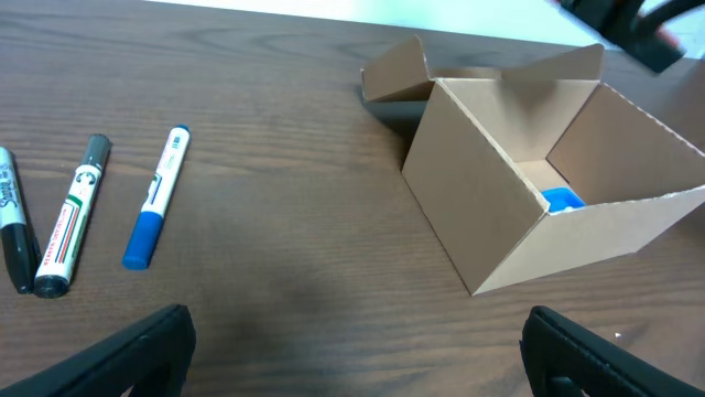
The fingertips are 13.1 cm off the table.
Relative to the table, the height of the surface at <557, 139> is 3.0 cm.
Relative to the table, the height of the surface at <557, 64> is 9.0 cm.
